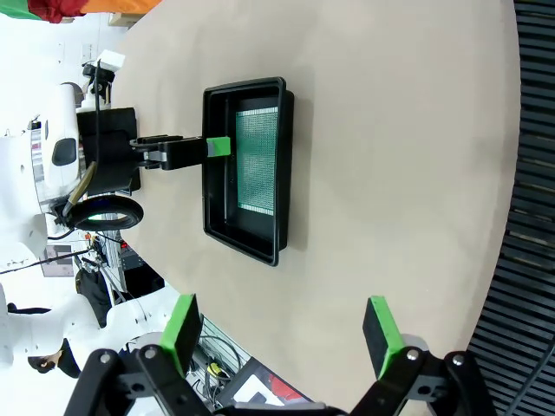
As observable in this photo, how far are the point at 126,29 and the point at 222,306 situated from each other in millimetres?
3498

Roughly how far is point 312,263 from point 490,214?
0.606ft

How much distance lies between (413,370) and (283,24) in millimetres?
324

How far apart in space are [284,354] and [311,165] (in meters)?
0.250

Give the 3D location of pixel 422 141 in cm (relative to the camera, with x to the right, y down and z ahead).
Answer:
(11.0, -5.6, 21.2)

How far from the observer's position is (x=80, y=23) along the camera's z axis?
2319mm

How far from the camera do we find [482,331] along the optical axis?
0.175 meters

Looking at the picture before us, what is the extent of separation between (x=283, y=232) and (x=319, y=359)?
15.9cm

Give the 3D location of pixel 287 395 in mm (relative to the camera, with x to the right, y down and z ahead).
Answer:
(22, 384, 586)

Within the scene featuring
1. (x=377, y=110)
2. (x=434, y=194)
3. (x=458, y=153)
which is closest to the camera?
(x=458, y=153)

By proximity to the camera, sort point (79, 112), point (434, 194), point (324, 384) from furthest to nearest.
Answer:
point (324, 384)
point (79, 112)
point (434, 194)

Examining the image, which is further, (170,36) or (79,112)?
(170,36)

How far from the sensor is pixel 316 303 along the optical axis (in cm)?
32.5

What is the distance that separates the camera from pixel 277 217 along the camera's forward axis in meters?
0.304

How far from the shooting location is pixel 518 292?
15.5cm

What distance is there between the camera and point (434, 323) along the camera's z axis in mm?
227

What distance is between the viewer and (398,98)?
218 millimetres

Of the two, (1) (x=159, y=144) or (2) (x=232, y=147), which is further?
(2) (x=232, y=147)

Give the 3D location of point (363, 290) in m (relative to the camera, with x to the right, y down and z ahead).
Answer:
(0.081, 0.070, 0.278)

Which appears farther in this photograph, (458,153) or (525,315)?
(458,153)

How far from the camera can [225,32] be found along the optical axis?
354 mm

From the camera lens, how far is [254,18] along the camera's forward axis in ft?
1.023

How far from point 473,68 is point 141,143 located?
1.016 feet
